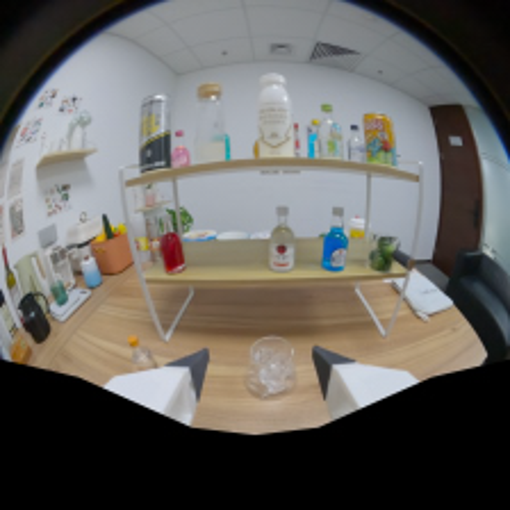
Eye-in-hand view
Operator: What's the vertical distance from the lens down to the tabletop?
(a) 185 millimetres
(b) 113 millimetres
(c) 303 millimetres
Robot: (c) 303 millimetres
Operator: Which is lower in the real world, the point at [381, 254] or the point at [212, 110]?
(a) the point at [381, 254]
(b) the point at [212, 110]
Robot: (a) the point at [381, 254]
